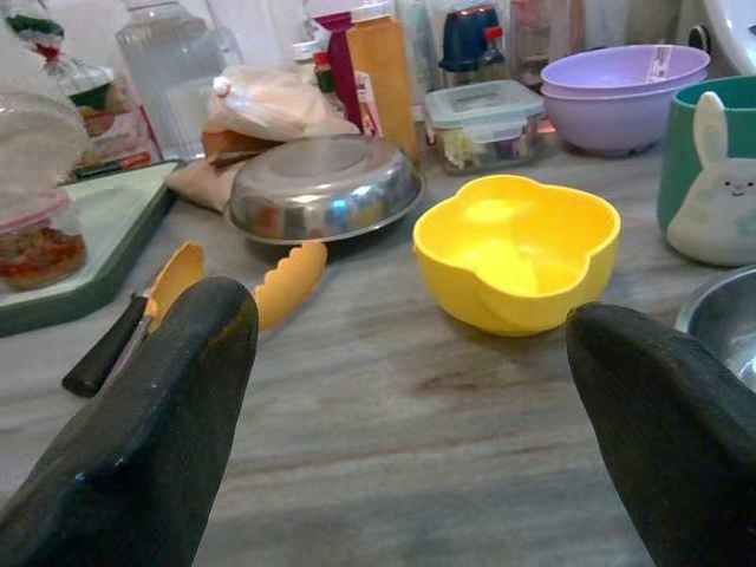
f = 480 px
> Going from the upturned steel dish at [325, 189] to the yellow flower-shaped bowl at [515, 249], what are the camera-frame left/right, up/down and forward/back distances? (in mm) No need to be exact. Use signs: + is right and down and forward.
128, 50, -60
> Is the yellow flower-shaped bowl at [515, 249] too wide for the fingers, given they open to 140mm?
No.
